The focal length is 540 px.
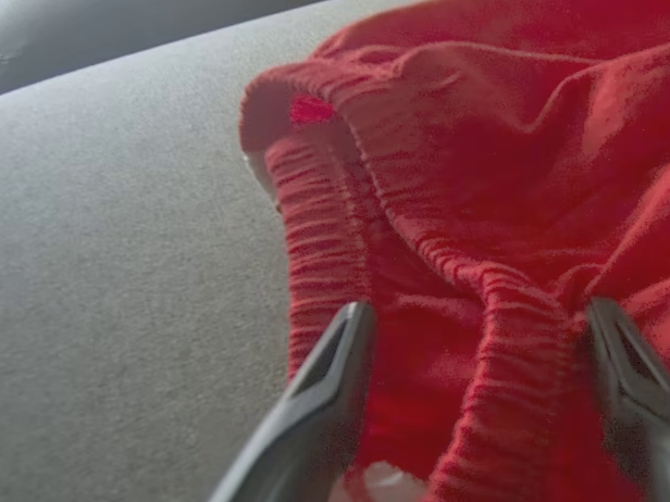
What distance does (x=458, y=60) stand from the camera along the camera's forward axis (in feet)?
0.401

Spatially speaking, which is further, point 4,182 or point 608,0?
point 4,182

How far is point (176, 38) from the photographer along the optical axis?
48.3cm

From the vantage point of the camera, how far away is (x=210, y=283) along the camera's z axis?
16.4 centimetres

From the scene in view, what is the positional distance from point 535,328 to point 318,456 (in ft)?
0.134

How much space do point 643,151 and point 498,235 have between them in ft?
0.138

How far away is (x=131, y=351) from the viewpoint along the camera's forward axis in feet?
0.506

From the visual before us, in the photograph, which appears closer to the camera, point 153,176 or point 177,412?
point 177,412

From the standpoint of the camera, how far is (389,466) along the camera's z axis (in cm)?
10.0

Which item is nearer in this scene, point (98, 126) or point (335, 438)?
point (335, 438)

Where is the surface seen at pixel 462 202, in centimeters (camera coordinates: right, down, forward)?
(2.8, -1.1, 11.6)

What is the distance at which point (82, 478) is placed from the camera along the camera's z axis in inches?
5.25

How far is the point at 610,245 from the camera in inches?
4.15

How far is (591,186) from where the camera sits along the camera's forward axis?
11.4 cm

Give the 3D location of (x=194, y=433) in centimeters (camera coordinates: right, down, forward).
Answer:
(-3.1, 4.1, 13.3)

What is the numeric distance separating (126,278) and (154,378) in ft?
0.130

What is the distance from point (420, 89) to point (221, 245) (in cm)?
8.4
